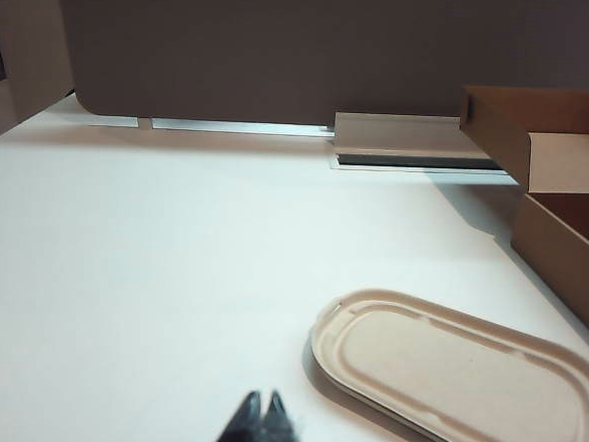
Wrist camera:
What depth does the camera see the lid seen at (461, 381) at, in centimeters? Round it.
It's 30 centimeters away.
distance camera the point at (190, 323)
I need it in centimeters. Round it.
The camera is 35 centimeters from the point at (190, 323).
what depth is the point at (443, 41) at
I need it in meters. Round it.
Around 0.70 meters.
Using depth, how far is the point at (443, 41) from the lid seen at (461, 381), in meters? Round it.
Estimated: 0.56 meters.
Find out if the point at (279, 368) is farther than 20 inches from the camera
No
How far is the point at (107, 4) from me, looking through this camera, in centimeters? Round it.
The camera is 69 centimeters from the point at (107, 4).
